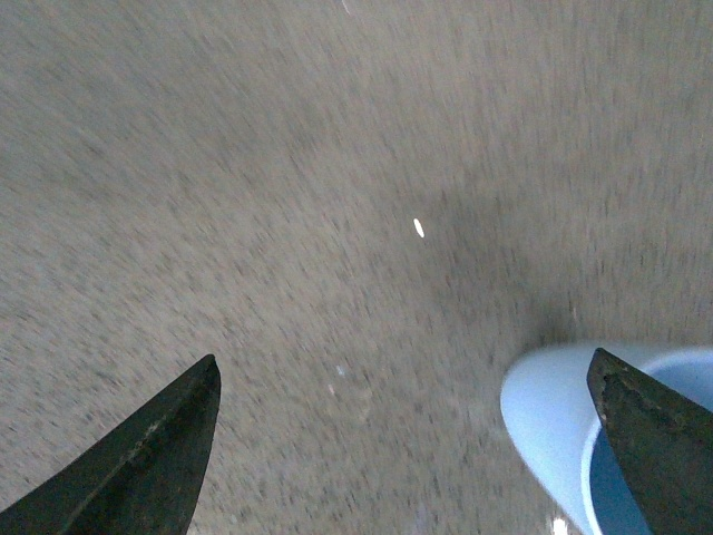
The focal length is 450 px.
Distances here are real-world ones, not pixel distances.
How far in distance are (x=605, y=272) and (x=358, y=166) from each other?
0.494 ft

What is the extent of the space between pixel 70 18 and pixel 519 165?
267 mm

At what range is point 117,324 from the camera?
0.770ft

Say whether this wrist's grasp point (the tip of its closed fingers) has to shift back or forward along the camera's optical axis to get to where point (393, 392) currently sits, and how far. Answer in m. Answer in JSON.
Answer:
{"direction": "forward", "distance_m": 0.136}

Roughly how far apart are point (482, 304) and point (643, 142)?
0.138 metres

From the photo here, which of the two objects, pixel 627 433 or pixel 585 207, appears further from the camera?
pixel 585 207

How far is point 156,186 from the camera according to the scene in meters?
0.243

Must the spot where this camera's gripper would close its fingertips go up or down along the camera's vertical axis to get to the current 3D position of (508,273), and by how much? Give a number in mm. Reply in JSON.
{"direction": "up", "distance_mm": 22}

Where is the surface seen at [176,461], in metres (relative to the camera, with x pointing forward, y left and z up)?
(0.080, 0.033, -0.034)

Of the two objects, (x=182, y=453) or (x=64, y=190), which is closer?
(x=182, y=453)

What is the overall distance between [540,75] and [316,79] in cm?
13.2

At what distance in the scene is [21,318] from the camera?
232 millimetres

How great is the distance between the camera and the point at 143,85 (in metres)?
0.248

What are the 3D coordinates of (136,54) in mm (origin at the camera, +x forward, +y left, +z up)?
(249, 124, 124)

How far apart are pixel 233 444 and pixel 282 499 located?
0.039 m

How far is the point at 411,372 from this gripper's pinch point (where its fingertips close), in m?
0.143

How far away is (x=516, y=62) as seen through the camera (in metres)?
0.260

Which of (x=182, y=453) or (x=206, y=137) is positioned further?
(x=206, y=137)

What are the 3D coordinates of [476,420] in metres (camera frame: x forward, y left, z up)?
(0.238, -0.065, -0.079)

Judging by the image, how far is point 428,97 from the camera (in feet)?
0.838

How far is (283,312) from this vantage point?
0.240 m

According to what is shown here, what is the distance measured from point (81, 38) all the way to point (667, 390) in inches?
12.23

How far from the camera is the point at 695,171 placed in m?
0.257

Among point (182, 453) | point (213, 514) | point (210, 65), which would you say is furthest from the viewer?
point (210, 65)

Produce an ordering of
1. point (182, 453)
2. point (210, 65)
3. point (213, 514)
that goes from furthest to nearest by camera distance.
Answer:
point (210, 65) → point (213, 514) → point (182, 453)

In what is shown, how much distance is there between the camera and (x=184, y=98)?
0.248 meters

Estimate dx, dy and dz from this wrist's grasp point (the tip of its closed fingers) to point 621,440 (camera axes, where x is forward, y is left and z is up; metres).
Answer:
(-0.013, -0.045, -0.012)
